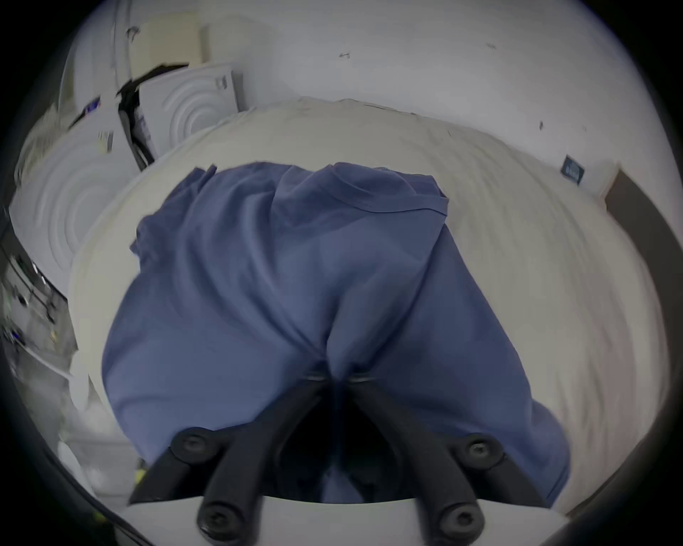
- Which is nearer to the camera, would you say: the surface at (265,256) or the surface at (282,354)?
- In the depth comparison of the surface at (265,256) and the surface at (282,354), the closer one is the surface at (282,354).
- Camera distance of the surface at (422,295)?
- The depth of the surface at (422,295) is 5.6 inches.
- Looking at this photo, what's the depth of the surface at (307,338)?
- Relative to the camera, the surface at (307,338) sits at a depth of 4.9 inches.
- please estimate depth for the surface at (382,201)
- Relative to the camera, the surface at (382,201) sits at a depth of 6.9 inches.
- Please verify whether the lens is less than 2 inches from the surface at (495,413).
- No.
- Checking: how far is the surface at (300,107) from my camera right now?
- Looking through the camera, the surface at (300,107) is about 23.2 inches away.
